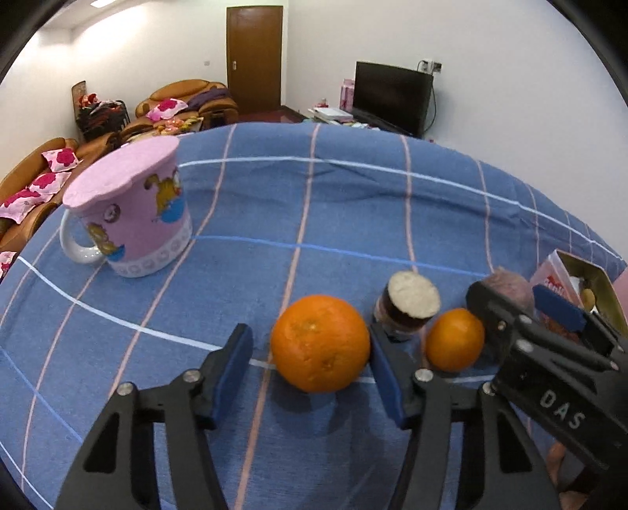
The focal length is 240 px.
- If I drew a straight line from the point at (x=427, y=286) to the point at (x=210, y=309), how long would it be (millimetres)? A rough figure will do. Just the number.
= 132
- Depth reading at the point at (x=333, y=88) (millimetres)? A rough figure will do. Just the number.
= 2067
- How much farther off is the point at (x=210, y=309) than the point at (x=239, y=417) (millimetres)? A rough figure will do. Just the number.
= 41
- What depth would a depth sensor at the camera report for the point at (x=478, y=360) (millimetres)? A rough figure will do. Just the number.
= 121
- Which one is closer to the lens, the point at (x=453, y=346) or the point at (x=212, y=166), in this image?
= point at (x=453, y=346)
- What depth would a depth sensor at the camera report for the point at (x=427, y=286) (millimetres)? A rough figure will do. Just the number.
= 127
